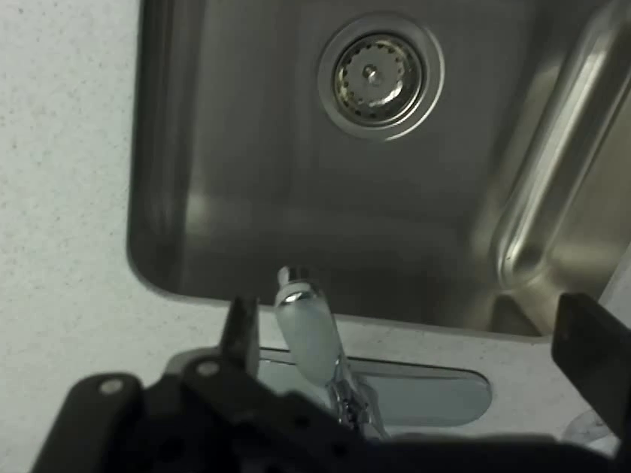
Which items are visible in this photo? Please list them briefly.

Sink, drain strainer, faucet, speckled countertop, black gripper

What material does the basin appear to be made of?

Brushed stainless steel

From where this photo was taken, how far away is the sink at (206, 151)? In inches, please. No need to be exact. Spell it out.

Twenty inches

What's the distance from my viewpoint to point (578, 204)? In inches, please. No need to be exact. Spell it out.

Twenty-one inches

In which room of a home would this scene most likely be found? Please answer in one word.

Kitchen

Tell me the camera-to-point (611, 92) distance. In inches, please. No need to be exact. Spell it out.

Nineteen inches

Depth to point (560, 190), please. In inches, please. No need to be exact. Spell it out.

Twenty-one inches

